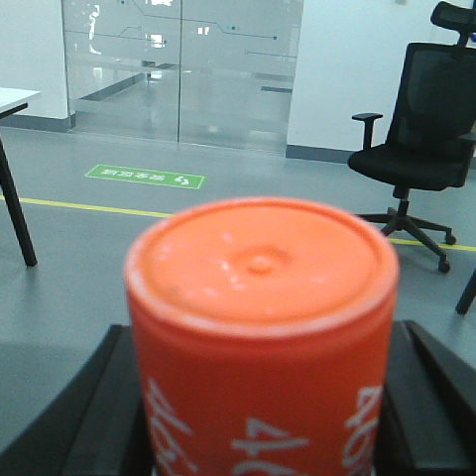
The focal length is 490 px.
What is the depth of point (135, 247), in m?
0.088
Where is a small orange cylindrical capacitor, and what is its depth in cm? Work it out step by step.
Position in the image: (261, 288)
Endpoints: (133, 337), (390, 337)
Span in pixels = 390 - 133 = 257 px
Real span ≈ 4.1 cm
Distance from the camera = focal length × real span / span in pixels = 490 × 4.1 / 257 = 7.8 cm
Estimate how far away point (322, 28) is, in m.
3.595
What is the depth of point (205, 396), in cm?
7.3
